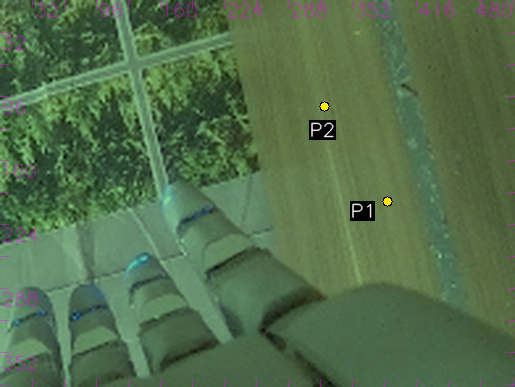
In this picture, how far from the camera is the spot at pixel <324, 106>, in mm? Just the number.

379

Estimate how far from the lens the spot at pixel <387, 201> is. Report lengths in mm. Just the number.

324

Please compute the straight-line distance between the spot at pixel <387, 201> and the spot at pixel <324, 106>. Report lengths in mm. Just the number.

78

